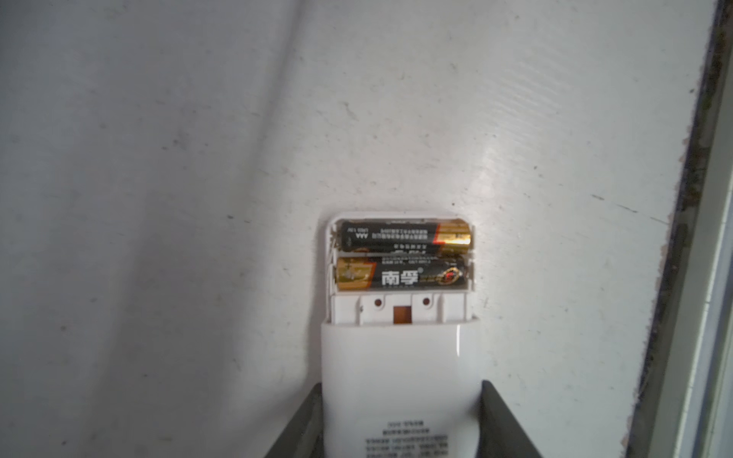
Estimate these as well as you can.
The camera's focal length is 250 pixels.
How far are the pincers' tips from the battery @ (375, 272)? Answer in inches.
1.8 inches.
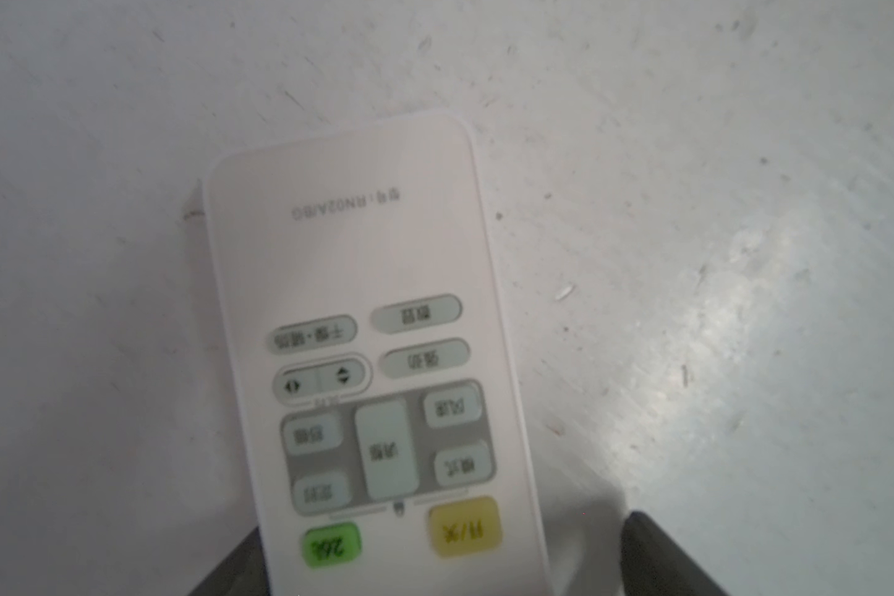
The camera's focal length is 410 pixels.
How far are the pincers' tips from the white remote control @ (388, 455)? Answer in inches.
1.1 inches.
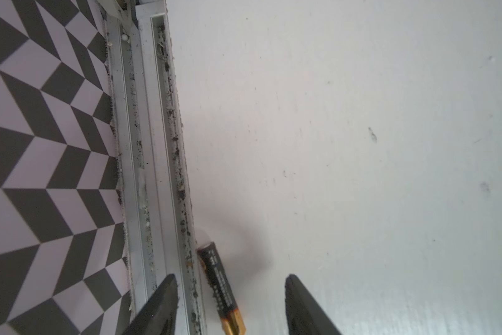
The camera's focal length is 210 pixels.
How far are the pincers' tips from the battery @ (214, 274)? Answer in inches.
0.6 inches.
